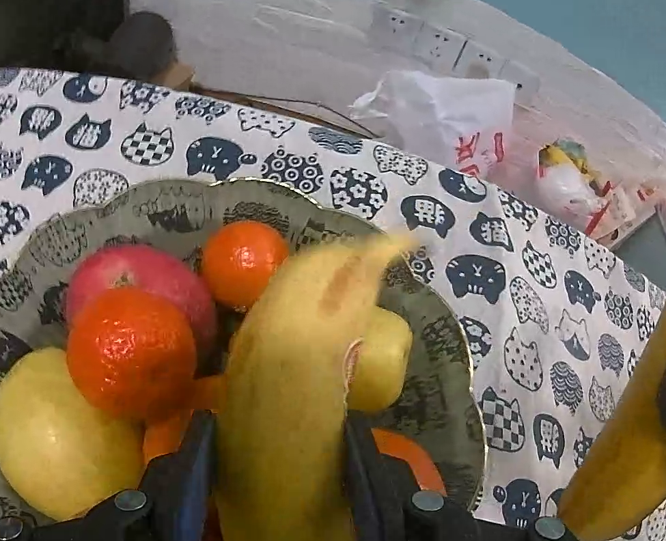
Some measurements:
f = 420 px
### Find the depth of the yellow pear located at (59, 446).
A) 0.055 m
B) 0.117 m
B

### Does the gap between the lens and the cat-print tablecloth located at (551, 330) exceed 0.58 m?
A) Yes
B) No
B

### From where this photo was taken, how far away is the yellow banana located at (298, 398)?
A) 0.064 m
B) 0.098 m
B

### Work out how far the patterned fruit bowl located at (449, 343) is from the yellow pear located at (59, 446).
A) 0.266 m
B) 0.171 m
B

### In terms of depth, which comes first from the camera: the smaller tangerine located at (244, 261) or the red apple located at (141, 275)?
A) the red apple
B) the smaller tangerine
A

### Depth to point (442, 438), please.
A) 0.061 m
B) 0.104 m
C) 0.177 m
C

